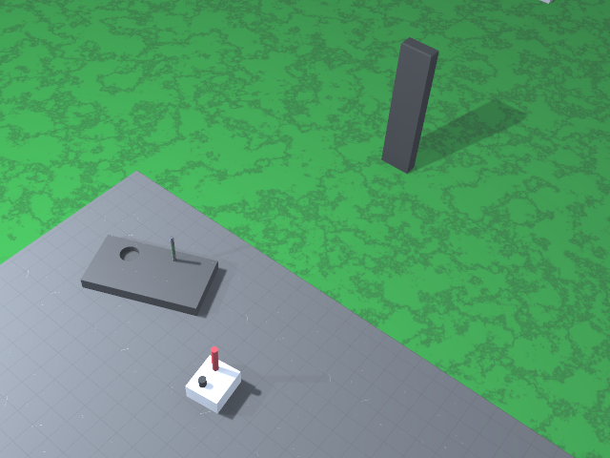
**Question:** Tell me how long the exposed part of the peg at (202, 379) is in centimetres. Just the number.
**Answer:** 1.3

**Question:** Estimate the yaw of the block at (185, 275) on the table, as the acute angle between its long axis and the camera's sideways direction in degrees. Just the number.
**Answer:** 15

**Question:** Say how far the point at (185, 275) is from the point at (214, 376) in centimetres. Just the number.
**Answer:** 20.2

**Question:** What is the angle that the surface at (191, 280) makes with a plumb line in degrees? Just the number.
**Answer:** 90

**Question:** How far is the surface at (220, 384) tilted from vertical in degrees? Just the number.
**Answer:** 90

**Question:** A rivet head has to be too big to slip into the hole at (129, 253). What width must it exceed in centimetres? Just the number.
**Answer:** 3.2

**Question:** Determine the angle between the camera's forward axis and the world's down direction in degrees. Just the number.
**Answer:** 43

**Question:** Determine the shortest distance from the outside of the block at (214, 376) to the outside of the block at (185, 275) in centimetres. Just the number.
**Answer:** 9.4

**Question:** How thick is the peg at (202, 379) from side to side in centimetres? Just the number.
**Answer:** 1.2

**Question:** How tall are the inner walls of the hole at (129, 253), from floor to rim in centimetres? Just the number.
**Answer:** 1.1

